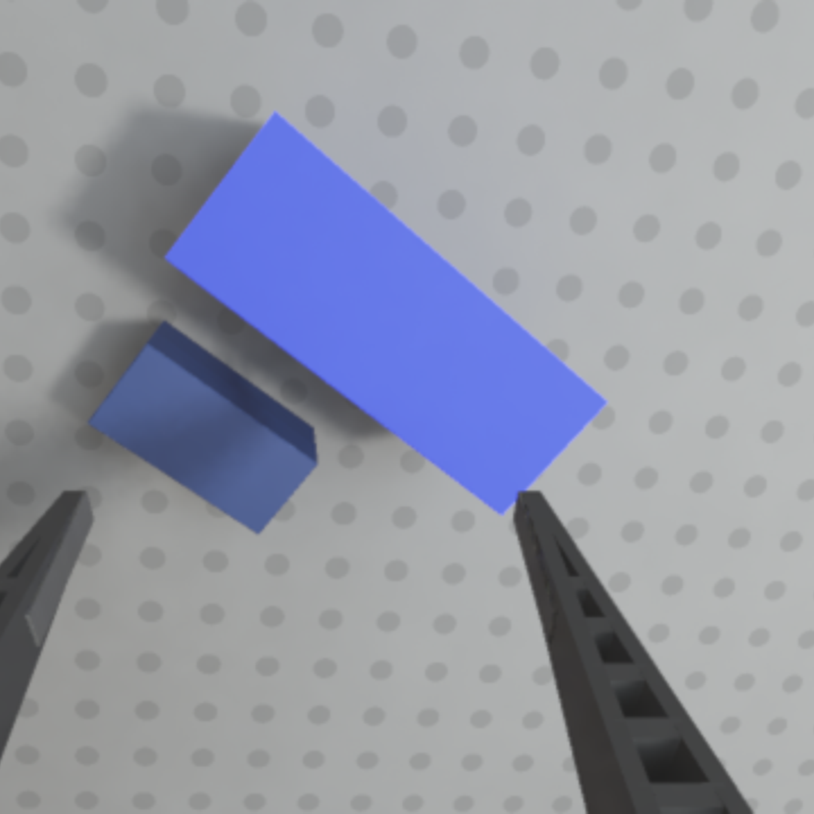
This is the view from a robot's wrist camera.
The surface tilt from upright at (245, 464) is 90 deg.
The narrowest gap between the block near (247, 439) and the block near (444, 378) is 0.032 meters.
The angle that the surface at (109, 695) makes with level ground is 0 deg.
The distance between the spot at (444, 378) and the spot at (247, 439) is 0.077 meters.
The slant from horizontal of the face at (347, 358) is 0 deg.
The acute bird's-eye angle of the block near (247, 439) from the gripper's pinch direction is 39 deg.
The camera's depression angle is 69 deg.
